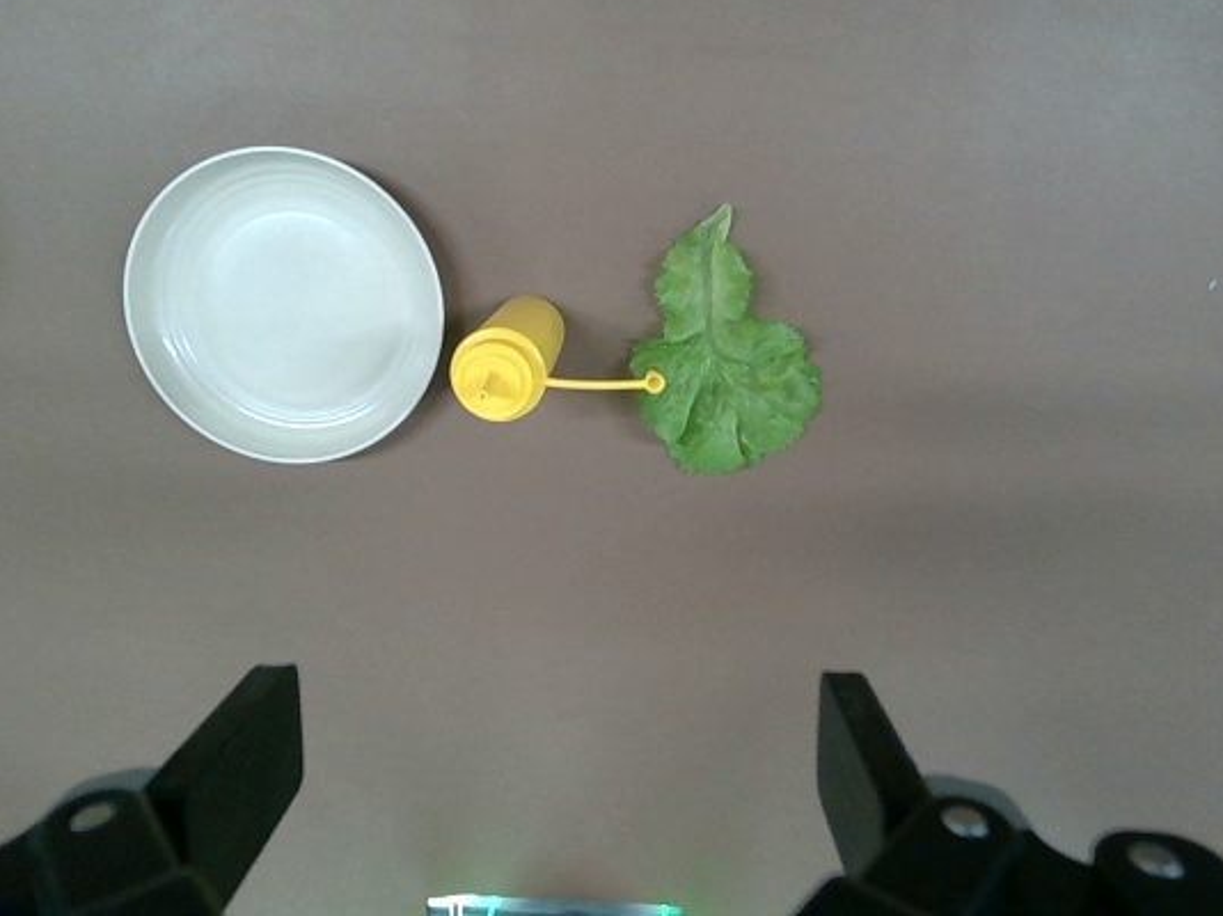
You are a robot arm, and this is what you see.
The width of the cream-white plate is 0.20 m.
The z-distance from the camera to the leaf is 0.57 m.
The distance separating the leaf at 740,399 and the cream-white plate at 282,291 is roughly 0.30 m.
